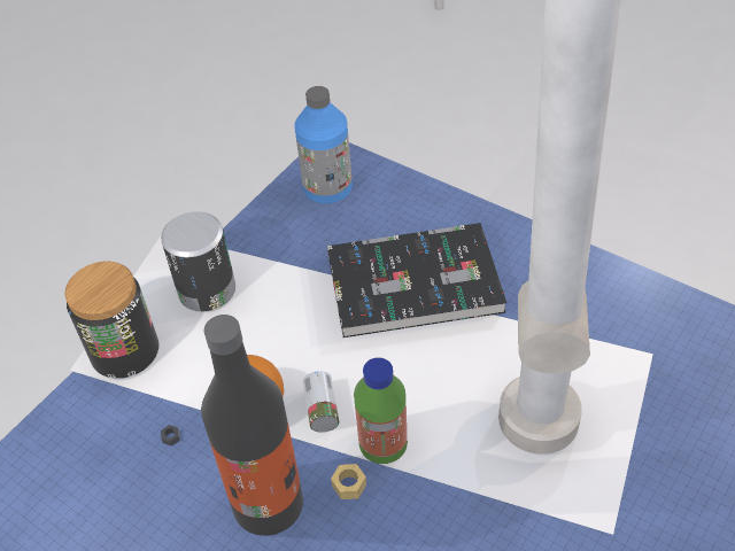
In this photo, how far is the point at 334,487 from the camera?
102.7cm

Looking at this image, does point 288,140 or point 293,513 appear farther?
point 288,140

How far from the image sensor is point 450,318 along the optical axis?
1175 millimetres

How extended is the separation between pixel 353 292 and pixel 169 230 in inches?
9.22

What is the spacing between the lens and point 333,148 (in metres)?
1.251

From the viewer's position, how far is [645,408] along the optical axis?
3.557 feet

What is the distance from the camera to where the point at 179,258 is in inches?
44.43

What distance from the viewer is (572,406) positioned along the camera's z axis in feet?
3.439

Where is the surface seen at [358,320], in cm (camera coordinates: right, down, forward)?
(-1.0, 5.4, 116.0)

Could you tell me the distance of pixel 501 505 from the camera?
1.015 meters

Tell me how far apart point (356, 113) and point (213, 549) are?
1.782m

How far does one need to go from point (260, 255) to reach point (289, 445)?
0.389 meters

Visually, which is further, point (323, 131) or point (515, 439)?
point (323, 131)

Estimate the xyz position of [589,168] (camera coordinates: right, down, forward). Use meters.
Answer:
(0.173, -0.084, 0.765)

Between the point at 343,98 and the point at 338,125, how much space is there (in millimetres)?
1455

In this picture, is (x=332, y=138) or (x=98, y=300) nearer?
(x=98, y=300)

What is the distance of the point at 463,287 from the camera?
1.186 meters
